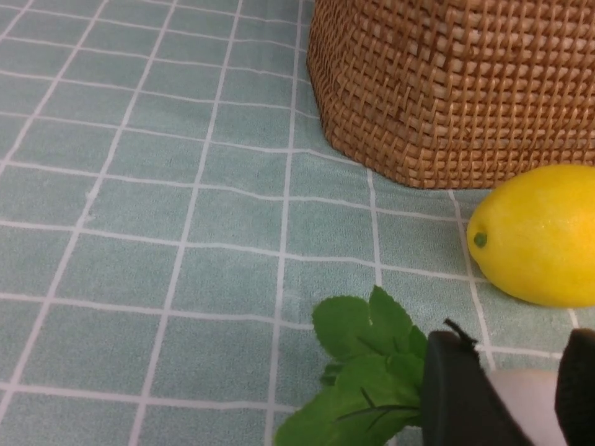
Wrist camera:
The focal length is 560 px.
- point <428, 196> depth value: 31.6 centimetres
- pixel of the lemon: <563, 235>
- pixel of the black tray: Not found
